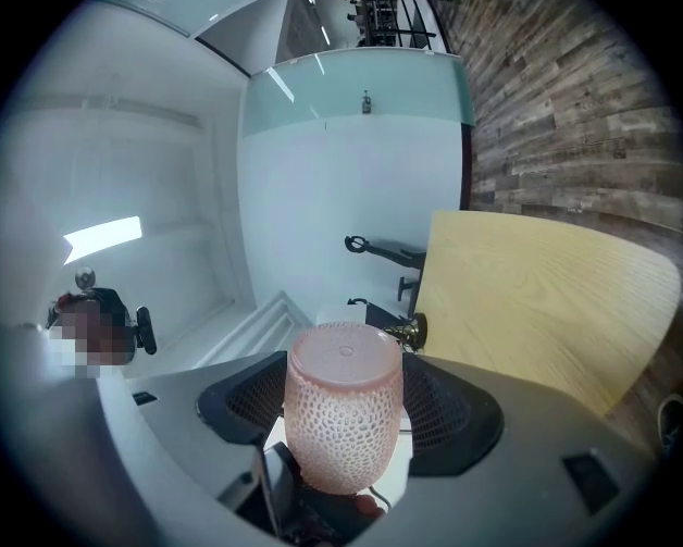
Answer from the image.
The direct distance between the surface at (342, 137) and the surface at (314, 126) works out to one foot.
The camera is separated from the surface at (342, 137) by four feet.
From the viewpoint of this photo, the surface at (271, 278) is seven feet away.
Looking through the camera, the surface at (189, 297) is about six feet away.
Of the surface at (267, 284) and the surface at (314, 126), the camera is closer to the surface at (314, 126).
